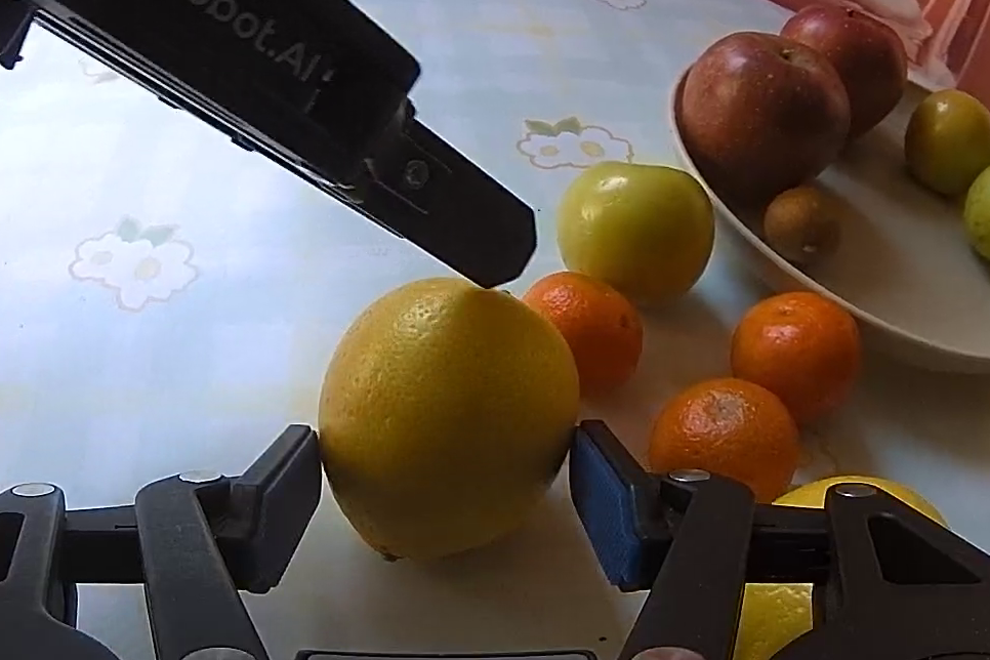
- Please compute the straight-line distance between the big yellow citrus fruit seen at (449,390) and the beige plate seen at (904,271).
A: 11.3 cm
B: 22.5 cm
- B
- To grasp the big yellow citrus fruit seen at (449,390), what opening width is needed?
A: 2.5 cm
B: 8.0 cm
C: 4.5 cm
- C
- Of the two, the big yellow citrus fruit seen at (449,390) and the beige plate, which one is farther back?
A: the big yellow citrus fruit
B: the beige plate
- B
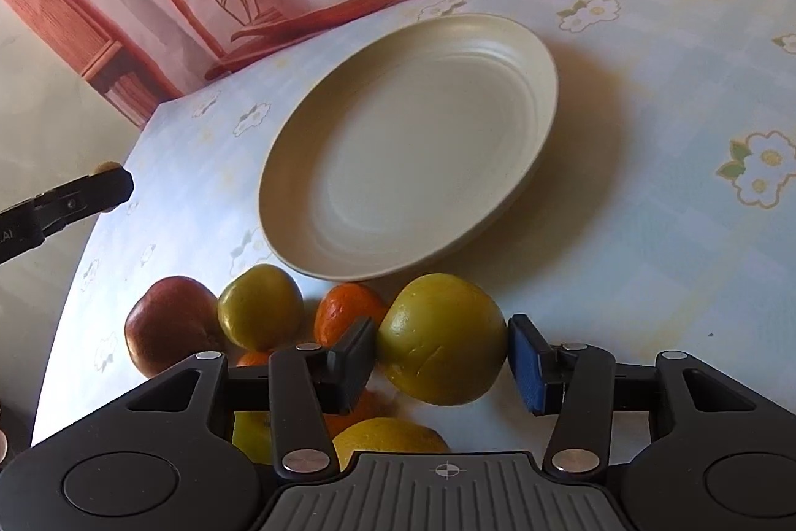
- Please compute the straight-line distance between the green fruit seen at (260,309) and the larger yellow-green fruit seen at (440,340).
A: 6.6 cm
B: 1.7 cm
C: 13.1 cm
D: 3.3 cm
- C
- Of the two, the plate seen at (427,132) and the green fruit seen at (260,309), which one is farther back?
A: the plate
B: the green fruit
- A
